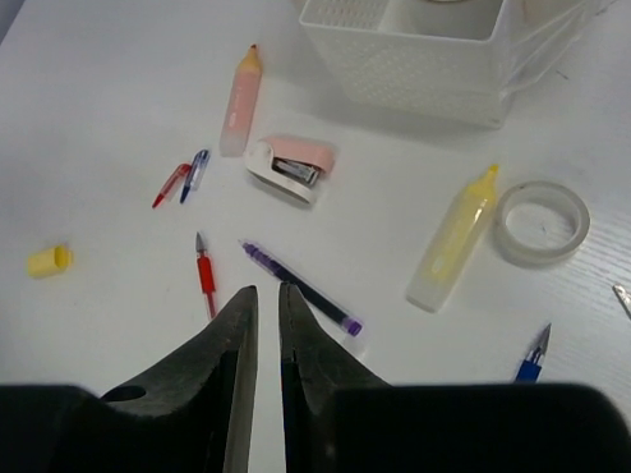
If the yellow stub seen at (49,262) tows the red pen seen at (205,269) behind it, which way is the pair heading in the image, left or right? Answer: left
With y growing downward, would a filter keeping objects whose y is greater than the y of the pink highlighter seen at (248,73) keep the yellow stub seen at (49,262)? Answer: yes
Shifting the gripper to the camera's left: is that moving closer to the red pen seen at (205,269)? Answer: yes
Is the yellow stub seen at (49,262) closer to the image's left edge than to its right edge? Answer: yes
